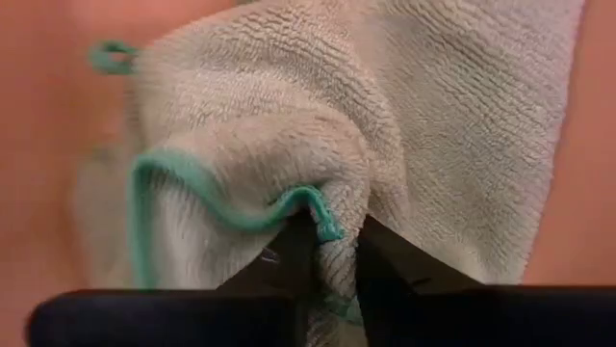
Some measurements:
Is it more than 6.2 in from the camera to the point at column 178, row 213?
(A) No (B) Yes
(A) No
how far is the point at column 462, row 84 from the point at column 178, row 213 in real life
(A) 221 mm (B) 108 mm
(B) 108 mm
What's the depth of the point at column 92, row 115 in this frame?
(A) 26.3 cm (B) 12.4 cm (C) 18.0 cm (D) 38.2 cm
(B) 12.4 cm
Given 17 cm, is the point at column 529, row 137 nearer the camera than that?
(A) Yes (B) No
(A) Yes
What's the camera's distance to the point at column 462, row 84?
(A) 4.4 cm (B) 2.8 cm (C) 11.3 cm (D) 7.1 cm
(C) 11.3 cm
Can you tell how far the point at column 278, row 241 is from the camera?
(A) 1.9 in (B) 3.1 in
(B) 3.1 in
